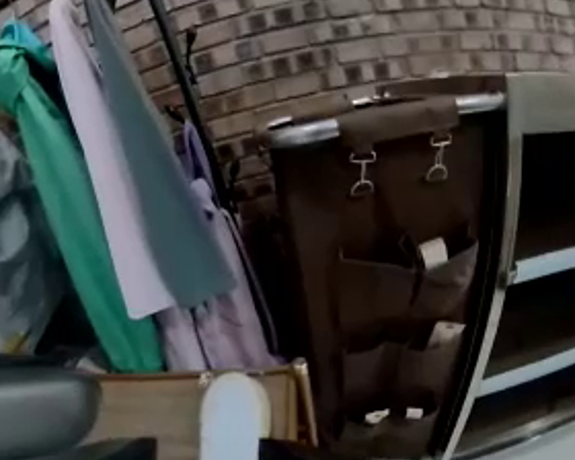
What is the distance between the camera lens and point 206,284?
45.9 cm

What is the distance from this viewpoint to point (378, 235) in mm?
450

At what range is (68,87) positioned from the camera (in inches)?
14.42

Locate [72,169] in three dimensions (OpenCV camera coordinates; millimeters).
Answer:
(-328, -109, 416)

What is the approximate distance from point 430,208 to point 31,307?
0.991m

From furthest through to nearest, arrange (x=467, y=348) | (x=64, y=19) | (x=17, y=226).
(x=17, y=226) → (x=467, y=348) → (x=64, y=19)

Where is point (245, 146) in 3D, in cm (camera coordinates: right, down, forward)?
(-11.0, -23.0, 85.3)

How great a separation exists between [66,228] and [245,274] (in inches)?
14.56

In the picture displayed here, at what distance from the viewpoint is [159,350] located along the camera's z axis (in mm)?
551

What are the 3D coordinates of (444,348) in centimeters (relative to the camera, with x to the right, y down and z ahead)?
(28.7, 19.7, 52.0)

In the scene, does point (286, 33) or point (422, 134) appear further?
point (286, 33)

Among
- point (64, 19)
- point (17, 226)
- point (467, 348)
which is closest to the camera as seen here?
point (64, 19)

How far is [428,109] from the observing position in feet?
1.218

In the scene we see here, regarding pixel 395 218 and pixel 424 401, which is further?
pixel 424 401

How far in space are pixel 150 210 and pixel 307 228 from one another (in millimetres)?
230

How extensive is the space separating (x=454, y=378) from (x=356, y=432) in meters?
0.243

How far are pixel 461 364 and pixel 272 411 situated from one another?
1.242 feet

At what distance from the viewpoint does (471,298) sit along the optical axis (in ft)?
1.657

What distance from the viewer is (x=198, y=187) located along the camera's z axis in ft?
1.832

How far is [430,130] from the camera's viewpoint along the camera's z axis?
0.378 meters

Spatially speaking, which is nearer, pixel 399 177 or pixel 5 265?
pixel 399 177

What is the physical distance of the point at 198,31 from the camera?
2.390 ft

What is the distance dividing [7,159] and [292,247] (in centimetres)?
84.8
